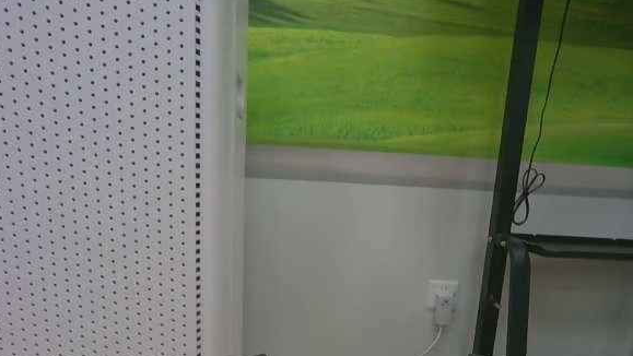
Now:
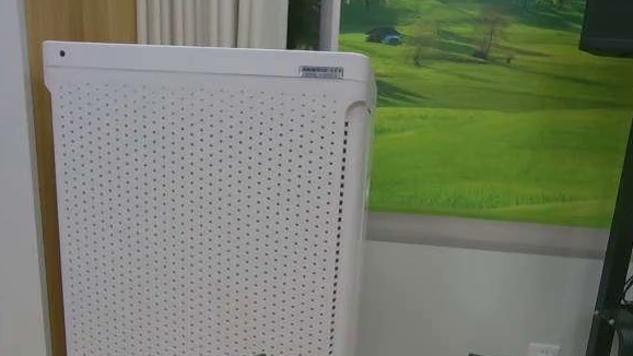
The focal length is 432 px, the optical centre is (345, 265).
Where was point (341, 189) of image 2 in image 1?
[197, 66]
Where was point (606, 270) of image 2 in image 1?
[496, 196]
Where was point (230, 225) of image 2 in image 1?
[57, 113]
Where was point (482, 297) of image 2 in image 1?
[380, 235]
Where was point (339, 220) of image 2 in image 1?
[197, 104]
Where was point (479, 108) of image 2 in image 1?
[367, 31]
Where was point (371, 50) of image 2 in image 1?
out of view
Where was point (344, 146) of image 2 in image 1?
[197, 13]
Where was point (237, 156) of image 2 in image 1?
[59, 21]
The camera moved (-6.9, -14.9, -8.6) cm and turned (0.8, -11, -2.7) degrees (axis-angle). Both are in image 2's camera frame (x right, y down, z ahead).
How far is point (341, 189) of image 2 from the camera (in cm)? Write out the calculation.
Same point in image 1: (197, 66)
Lens distortion: small
Corrected for the turn = (197, 66) rotated by (-0.8, 11, 2.7) degrees = (294, 77)
Parallax in y = 77 - 189 = -112 px
Pixels from centre = 77 - 265 = -188 px
Depth = (focal length * move down - pixels from centre * move ahead) / parallax = (432 * (-14.9) - (-188) * (-8.6)) / (-112) = (-6436.8 - 1616.8) / (-112) = -8053.6 / (-112) = 71.9 cm
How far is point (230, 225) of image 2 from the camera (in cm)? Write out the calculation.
Same point in image 1: (57, 113)
Lens distortion: small
Corrected for the turn = (57, 113) rotated by (-0.8, 11, 2.7) degrees = (172, 124)
Parallax in y = 124 - 225 = -101 px
Pixels from centre = 124 - 265 = -141 px
Depth = (focal length * move down - pixels from centre * move ahead) / parallax = (432 * (-14.9) - (-141) * (-8.6)) / (-101) = (-6436.8 - 1212.6) / (-101) = -7649.4 / (-101) = 75.7 cm
